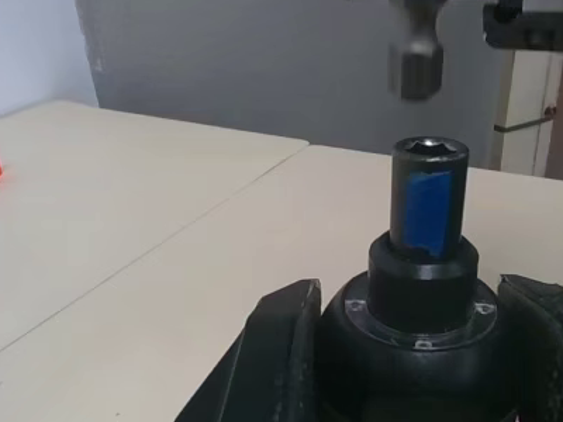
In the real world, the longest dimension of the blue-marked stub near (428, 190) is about 1.1cm.
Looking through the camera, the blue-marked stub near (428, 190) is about 7.4cm away.
